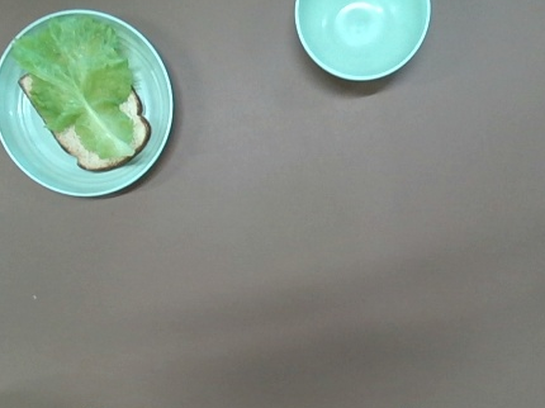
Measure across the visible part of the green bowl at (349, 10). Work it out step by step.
Physical span: about 13.4 cm
Edge pixels: (295, 10), (430, 10)
Apparent span = 430 - 295 = 135 px
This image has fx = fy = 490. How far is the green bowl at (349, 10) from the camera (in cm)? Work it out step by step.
Distance from the camera = focal length * physical span / apparent span = 490 * 13.4 / 135 = 48.6 cm
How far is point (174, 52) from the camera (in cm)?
54.8
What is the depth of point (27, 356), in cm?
59.0
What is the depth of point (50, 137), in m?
0.549
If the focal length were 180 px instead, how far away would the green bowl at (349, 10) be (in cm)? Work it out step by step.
Distance from the camera = focal length * physical span / apparent span = 180 * 13.4 / 135 = 17.9 cm
